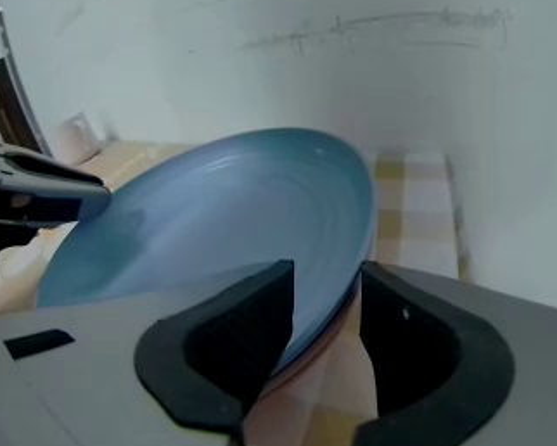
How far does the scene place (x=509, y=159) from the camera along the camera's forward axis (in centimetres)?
20.3

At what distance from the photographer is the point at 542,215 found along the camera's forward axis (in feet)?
0.73

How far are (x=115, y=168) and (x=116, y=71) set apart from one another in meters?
0.18

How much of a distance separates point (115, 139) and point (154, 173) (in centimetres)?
41.2

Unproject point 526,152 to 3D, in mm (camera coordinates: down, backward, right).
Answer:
(-53, -190, 251)

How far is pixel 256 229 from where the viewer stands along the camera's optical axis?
185mm

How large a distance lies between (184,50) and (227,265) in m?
0.29

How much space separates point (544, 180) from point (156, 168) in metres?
0.41

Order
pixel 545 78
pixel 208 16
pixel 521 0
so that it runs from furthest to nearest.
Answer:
pixel 208 16 → pixel 545 78 → pixel 521 0

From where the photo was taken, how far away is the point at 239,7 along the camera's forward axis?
223 mm

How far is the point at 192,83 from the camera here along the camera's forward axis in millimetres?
327

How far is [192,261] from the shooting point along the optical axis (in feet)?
0.65

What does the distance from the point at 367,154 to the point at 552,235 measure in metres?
0.27

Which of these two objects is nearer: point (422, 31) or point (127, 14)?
point (422, 31)

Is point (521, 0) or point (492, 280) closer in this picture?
point (521, 0)

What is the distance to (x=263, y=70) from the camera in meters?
0.26

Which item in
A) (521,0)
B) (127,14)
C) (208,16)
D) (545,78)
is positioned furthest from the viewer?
(127,14)

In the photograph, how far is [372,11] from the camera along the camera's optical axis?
0.17 metres

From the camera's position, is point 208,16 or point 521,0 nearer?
point 521,0

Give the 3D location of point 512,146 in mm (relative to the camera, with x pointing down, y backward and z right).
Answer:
(-61, -192, 234)

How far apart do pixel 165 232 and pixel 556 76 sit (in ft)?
1.23

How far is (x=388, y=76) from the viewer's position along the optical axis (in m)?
0.21

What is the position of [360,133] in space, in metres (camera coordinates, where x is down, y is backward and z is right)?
(-0.095, -0.264, 0.089)
